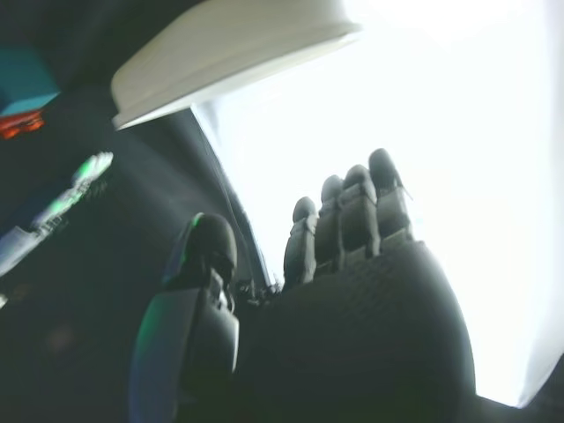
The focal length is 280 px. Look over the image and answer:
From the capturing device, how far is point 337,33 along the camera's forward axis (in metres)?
0.152
